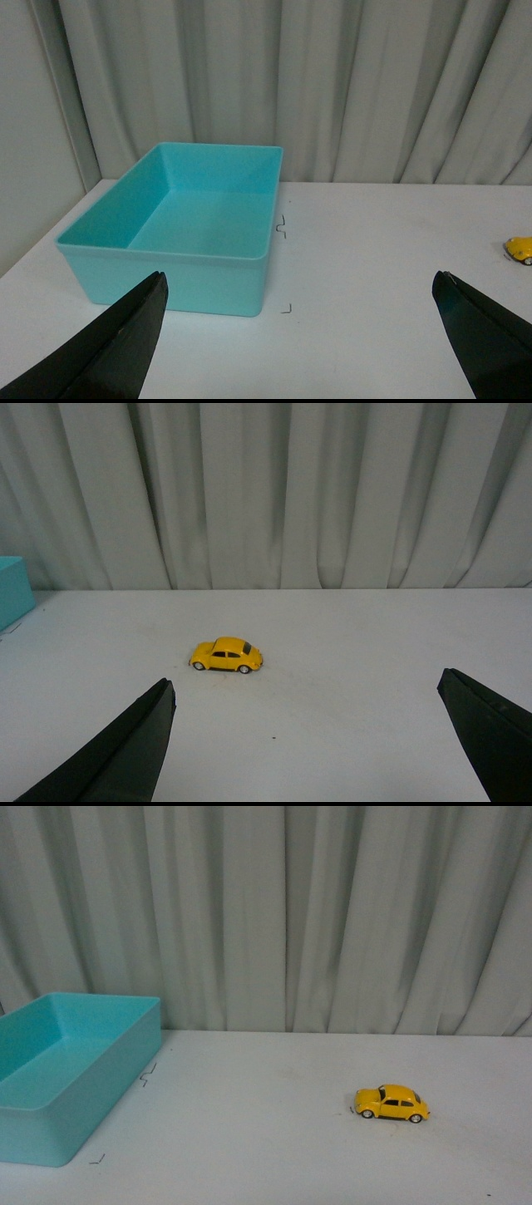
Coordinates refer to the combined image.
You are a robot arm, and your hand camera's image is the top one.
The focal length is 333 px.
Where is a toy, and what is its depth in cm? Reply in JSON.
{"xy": [519, 248], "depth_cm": 50.1}
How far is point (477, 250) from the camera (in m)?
0.527
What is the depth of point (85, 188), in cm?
63.2
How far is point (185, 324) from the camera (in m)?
0.391
